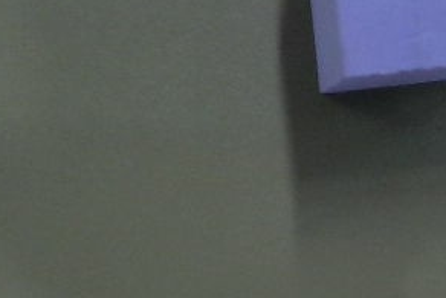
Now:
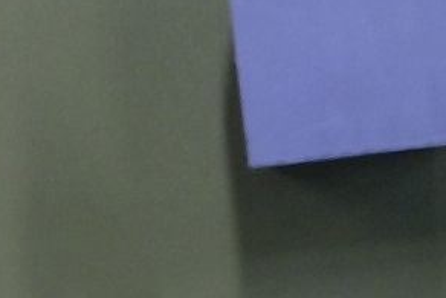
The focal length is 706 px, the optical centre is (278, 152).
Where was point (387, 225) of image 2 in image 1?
[435, 153]
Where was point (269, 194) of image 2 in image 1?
[323, 123]
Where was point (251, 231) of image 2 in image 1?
[304, 158]
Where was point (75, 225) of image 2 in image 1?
[130, 151]
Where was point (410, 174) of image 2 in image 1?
out of view
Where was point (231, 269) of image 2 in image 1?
[285, 195]
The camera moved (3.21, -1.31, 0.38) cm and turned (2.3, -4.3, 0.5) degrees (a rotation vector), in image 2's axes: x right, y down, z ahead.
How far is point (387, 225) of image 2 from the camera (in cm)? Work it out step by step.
In image 1: (435, 153)
Lens distortion: small
Corrected for the turn = (435, 153) rotated by (-2.3, 4.3, -0.5) degrees = (492, 180)
Shift in x = 492 - 387 = 105 px
Pixels from centre = 492 - 278 = 214 px
Depth = (focal length · move right - pixels from centre · move ahead) / shift = (706 · 3.21 - 214 · 0.38) / 105 = (2266.26 - 81.32) / 105 = 2184.94 / 105 = 20.8 cm
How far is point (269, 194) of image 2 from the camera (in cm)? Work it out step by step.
In image 1: (323, 123)
Lens distortion: small
Corrected for the turn = (323, 123) rotated by (-2.3, 4.3, -0.5) degrees = (376, 151)
Shift in x = 376 - 269 = 107 px
Pixels from centre = 376 - 278 = 98 px
Depth = (focal length · move right - pixels from centre · move ahead) / shift = (706 · 3.21 - 98 · 0.38) / 107 = (2266.26 - 37.24) / 107 = 2229.02 / 107 = 20.8 cm
